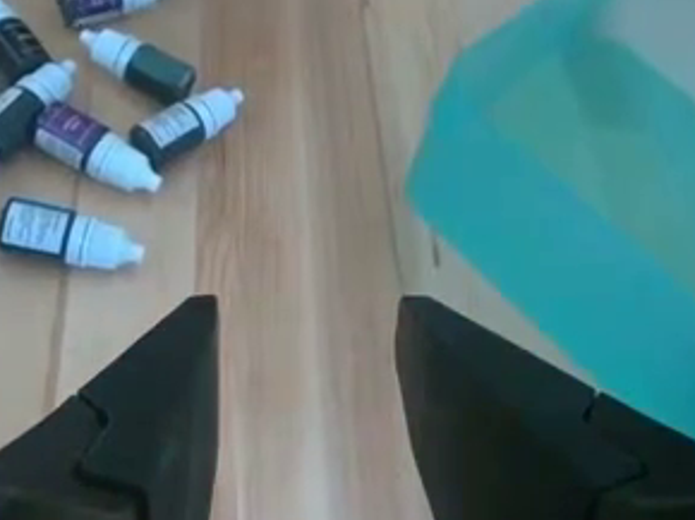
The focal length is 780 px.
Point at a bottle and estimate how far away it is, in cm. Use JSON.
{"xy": [133, 58], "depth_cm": 30.3}
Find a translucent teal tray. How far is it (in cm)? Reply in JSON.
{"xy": [677, 92], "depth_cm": 37.6}
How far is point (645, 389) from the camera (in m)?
0.265
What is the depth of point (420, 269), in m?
0.297
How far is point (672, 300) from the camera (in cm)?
23.5
